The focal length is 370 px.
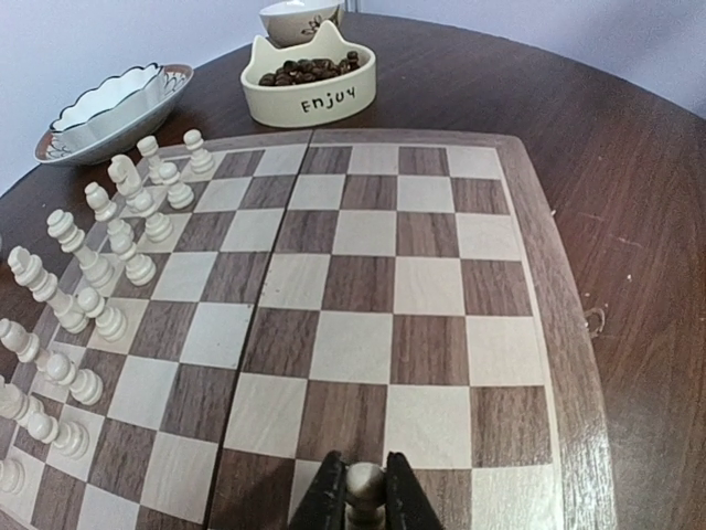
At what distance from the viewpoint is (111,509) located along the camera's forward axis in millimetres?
101

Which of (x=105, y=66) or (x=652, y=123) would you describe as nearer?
(x=652, y=123)

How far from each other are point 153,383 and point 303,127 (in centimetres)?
23.9

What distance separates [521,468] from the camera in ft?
0.352

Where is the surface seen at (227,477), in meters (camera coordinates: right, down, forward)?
(-0.047, 0.070, 0.111)

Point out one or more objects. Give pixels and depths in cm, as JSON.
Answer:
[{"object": "board", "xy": [375, 276], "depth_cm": 16.2}]

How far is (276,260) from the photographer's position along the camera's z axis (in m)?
0.171

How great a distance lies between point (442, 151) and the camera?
0.715ft

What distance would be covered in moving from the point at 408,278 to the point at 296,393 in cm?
6.8

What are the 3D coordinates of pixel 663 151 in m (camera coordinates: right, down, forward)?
(0.288, -0.119, 0.262)

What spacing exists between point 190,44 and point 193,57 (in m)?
0.023

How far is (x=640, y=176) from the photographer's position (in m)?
0.238

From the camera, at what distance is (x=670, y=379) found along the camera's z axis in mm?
139

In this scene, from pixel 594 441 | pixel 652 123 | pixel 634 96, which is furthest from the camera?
pixel 634 96

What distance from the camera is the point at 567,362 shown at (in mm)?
130

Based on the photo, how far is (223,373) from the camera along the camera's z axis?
5.37 inches

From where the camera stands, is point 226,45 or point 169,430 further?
point 226,45

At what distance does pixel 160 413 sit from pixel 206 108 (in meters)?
0.338
